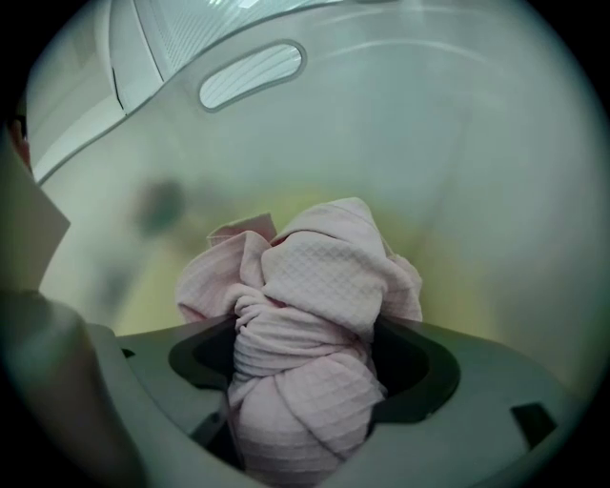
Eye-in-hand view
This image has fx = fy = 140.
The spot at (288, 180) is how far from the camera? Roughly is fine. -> 29 cm.
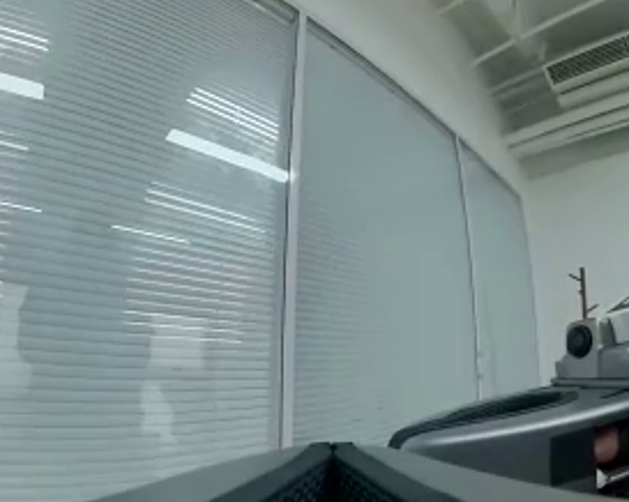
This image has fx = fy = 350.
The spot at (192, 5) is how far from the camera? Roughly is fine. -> 88 cm.
